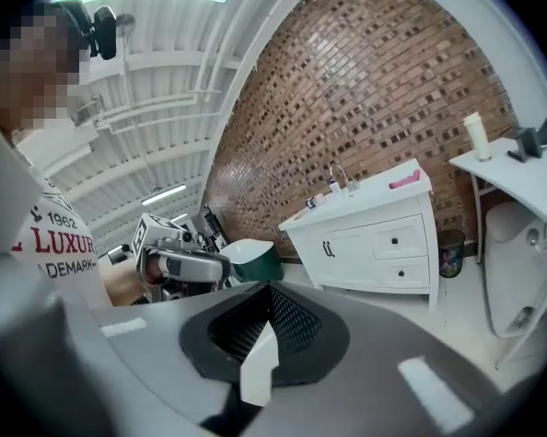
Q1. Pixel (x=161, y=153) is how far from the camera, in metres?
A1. It's about 2.21 metres away.

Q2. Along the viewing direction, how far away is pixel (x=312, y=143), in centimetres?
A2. It's roughly 132 centimetres from the lens.

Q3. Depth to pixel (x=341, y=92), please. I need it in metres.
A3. Roughly 0.91 metres from the viewpoint.

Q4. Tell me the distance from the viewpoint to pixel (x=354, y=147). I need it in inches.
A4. The depth is 42 inches.

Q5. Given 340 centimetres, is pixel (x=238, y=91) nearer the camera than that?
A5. Yep.

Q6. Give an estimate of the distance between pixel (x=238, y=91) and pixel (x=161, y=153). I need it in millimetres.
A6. roughly 1944 millimetres

